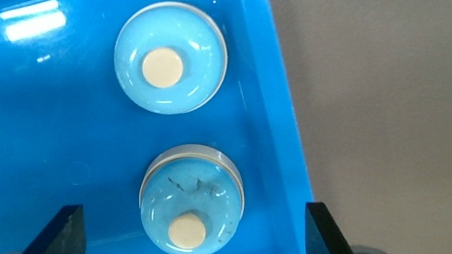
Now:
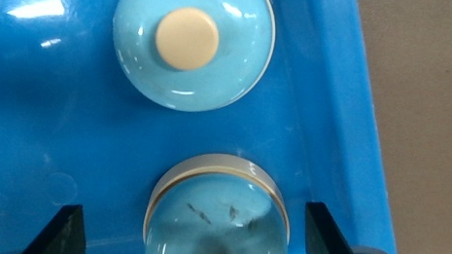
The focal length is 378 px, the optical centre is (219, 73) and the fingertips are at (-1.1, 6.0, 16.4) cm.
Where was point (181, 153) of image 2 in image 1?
[165, 144]
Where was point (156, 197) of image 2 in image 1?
[148, 175]
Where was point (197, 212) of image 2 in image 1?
[174, 183]
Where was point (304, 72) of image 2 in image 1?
[249, 83]
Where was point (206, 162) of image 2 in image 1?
[182, 150]
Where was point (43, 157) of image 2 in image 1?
[63, 150]
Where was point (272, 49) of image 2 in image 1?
[226, 67]
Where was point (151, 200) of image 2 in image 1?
[144, 178]
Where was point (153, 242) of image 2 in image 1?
[145, 208]
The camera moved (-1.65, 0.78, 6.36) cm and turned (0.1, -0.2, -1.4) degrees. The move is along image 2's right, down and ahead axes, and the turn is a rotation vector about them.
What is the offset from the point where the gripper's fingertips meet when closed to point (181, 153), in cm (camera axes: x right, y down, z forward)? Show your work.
Match in image 1: (165, 144)
Lens distortion: small
Without the rotation = (165, 144) rotated by (-0.1, 0.2, 1.4) degrees = (165, 143)
Shift in x = 165 - 181 = -16 px
Pixels from centre = 165 - 219 = -54 px
Depth = (focal length * move right - pixels from centre * move ahead) / shift = (378 * (-1.65) - (-54) * 6.36) / (-16) = (-623.7 - (-343.44)) / (-16) = -280.26 / (-16) = 17.5 cm
Right of the camera = (x - centre x) * depth / focal length = (181 - 219) * 17.5 / 378 = -1.8 cm
Down from the camera = (y - centre y) * depth / focal length = (153 - 73) * 17.5 / 378 = 3.7 cm
From the fingertips = (right, down, depth) - fingertips = (-1.8, 3.7, 17.5) - (-1.1, 6.0, 16.4) = (-0.7, -2.3, 1.1) cm
Between the fingers? no
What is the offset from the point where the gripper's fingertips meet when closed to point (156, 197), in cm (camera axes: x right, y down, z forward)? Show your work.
Match in image 1: (148, 175)
Lens distortion: small
Without the rotation = (148, 175) rotated by (-0.1, 0.2, 1.4) degrees = (147, 174)
Shift in y = 174 - 197 = -23 px
Pixels from centre = 174 - 73 = 101 px
Depth = (focal length * move down - pixels from centre * move ahead) / shift = (378 * 0.78 - 101 * 6.36) / (-23) = (294.84 - 642.36) / (-23) = -347.52 / (-23) = 15.1 cm
Right of the camera = (x - centre x) * depth / focal length = (156 - 219) * 15.1 / 378 = -2.5 cm
Down from the camera = (y - centre y) * depth / focal length = (197 - 73) * 15.1 / 378 = 5.0 cm
From the fingertips = (right, down, depth) - fingertips = (-2.5, 5.0, 15.1) - (-1.1, 6.0, 16.4) = (-1.4, -1.0, -1.3) cm
Between the fingers? maybe
